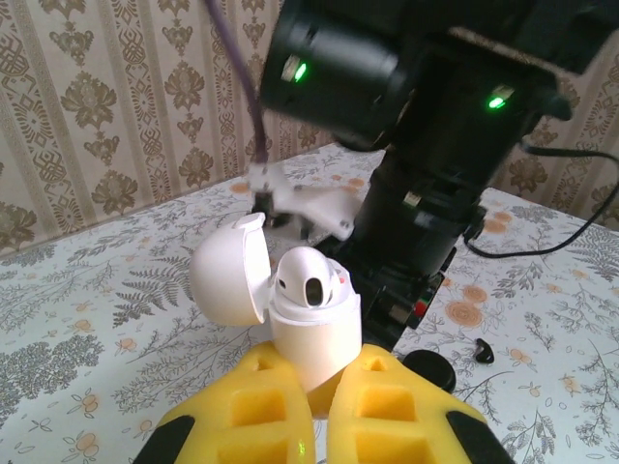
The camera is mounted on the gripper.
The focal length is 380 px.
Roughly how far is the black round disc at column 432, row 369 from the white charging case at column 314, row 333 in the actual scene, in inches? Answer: 11.7 inches.
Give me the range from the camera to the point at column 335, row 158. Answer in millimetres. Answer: 780 millimetres.
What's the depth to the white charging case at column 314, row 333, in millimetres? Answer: 75 millimetres.
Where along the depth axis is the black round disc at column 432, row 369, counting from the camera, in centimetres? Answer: 33.3 centimetres.
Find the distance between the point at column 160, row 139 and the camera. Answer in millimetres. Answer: 592 millimetres.
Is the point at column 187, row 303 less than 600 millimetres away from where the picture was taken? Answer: Yes.
